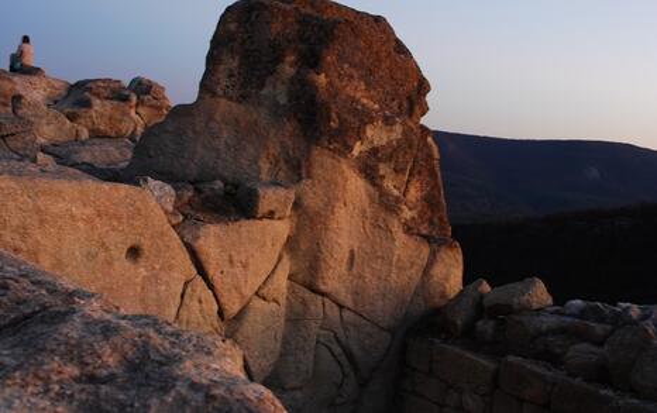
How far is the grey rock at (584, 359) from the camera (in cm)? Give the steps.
Opposite edges: (562, 362), (605, 362)
True size: about 27.8 cm
Apparent size = 605 - 562 = 43 px
Focal length: about 780 px
Distance from the camera = focal length * true size / apparent size = 780 * 27.8 / 43 = 504.3 cm
